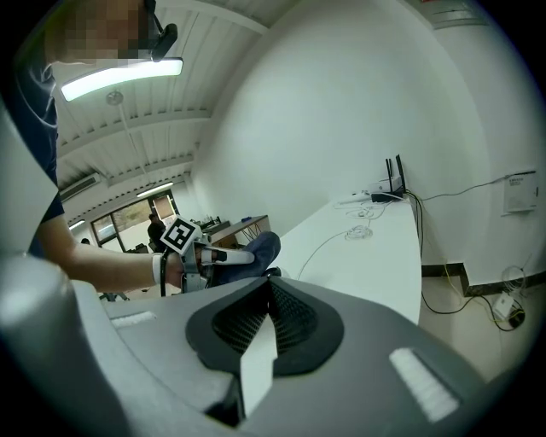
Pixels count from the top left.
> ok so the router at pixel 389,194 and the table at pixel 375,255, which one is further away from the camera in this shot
router
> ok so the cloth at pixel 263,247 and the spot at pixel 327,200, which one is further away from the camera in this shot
spot at pixel 327,200
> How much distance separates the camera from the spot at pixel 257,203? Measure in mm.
1745
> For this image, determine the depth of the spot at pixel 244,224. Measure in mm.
1633
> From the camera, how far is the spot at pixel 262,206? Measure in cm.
169.1
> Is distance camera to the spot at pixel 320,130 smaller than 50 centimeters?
No
